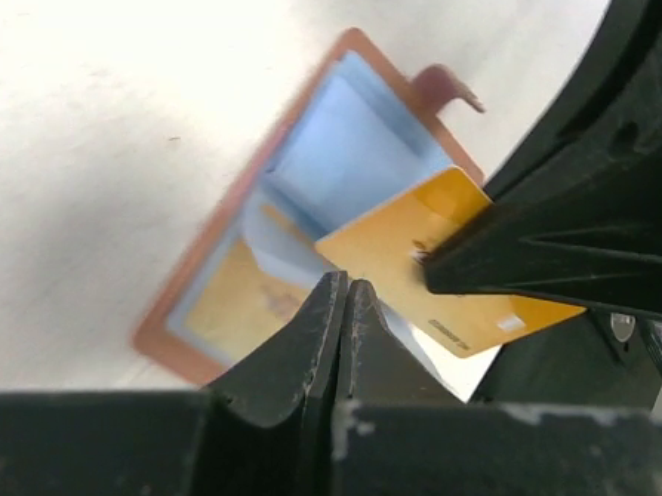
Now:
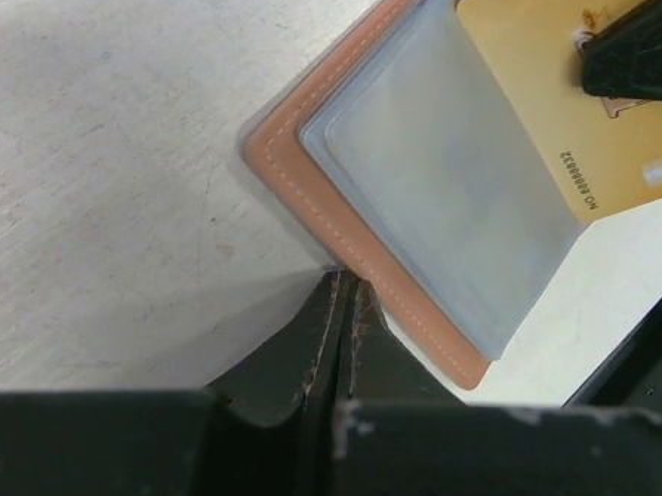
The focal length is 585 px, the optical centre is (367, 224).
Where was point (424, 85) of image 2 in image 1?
[219, 308]
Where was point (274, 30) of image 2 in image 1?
[101, 305]
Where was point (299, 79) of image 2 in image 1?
[126, 330]
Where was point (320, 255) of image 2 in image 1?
hidden
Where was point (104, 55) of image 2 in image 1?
out of view
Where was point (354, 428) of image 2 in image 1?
on the gripper
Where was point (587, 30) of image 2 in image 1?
moved
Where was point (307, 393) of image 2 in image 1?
on the gripper
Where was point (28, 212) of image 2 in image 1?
out of view
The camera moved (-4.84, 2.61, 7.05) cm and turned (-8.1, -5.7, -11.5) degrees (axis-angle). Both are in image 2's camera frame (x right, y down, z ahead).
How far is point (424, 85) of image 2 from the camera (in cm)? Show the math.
Match in image 1: (219, 308)
Lens distortion: small
Without the rotation = (219, 308) rotated by (8.1, 5.7, 11.5) degrees = (275, 200)
Disparity in x = 275 - 424 = -149 px
Pixels from centre = 275 - 367 = -92 px
Depth = (focal length * move right - pixels from centre * move ahead) / disparity = (585 * (-4.84) - (-92) * 7.05) / (-149) = (-2831.4 - (-648.6)) / (-149) = -2182.8 / (-149) = 14.6 cm
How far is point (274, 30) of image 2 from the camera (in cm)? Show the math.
Match in image 1: (101, 305)
Lens distortion: small
Without the rotation = (101, 305) rotated by (8.1, 5.7, 11.5) degrees = (167, 174)
Disparity in y = 174 - 30 = 144 px
Pixels from centre = 174 - 224 = -50 px
Depth = (focal length * move down - pixels from centre * move ahead) / disparity = (585 * 2.61 - (-50) * 7.05) / 144 = (1526.85 - (-352.5)) / 144 = 1879.35 / 144 = 13.1 cm
